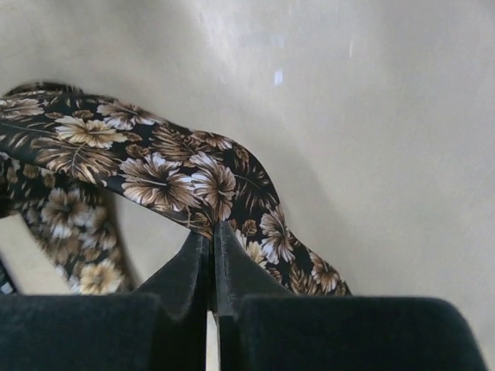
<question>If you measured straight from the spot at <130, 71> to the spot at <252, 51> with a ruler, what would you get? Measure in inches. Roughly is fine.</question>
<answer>3 inches</answer>
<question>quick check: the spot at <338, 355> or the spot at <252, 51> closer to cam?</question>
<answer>the spot at <338, 355></answer>
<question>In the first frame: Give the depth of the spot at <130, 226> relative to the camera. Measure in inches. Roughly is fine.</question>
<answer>10 inches</answer>
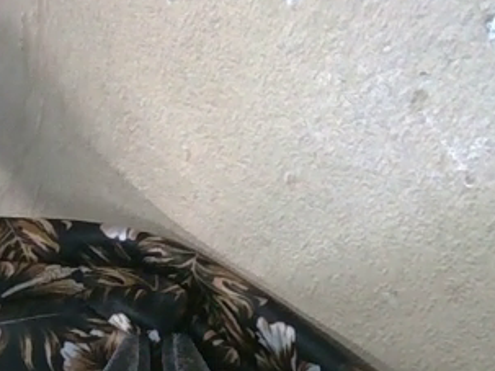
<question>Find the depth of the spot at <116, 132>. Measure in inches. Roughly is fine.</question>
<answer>6 inches</answer>
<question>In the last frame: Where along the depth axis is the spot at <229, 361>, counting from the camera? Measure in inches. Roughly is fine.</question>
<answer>5 inches</answer>
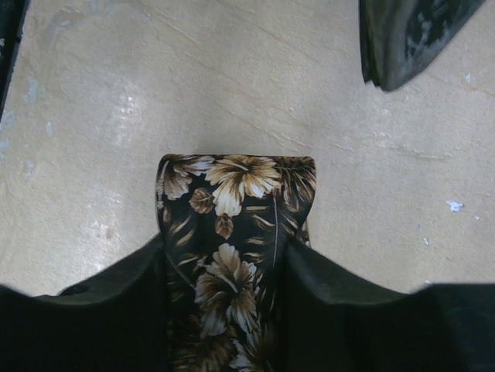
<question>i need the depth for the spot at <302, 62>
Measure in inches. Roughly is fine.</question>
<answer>7 inches</answer>
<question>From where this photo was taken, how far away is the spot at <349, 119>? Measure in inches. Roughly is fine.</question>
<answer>7 inches</answer>
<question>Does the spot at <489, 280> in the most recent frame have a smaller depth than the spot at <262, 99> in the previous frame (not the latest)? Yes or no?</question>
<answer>no</answer>
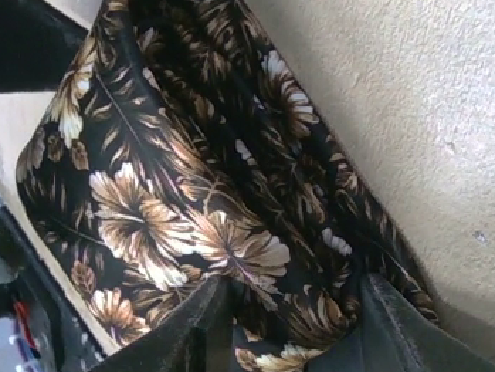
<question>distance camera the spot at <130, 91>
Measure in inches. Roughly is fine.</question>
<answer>6 inches</answer>
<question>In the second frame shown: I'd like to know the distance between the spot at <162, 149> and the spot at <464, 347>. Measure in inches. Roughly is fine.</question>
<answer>3 inches</answer>
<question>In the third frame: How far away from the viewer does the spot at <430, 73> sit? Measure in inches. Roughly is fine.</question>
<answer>7 inches</answer>
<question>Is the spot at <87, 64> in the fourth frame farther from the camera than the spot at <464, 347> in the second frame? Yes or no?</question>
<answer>yes</answer>
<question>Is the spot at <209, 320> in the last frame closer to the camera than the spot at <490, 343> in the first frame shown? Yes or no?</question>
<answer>yes</answer>
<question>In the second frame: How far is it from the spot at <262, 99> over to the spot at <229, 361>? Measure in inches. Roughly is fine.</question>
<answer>2 inches</answer>
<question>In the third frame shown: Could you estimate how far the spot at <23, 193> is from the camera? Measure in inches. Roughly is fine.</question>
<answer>6 inches</answer>
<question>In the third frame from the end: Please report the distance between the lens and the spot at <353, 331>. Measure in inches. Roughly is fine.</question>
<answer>5 inches</answer>
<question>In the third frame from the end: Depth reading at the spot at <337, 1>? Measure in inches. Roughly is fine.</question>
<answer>4 inches</answer>
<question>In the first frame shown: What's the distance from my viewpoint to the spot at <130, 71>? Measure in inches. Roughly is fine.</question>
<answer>9 inches</answer>
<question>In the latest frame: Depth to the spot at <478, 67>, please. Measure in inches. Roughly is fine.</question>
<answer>4 inches</answer>
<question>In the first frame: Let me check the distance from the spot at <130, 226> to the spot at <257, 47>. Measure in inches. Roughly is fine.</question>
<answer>6 inches</answer>
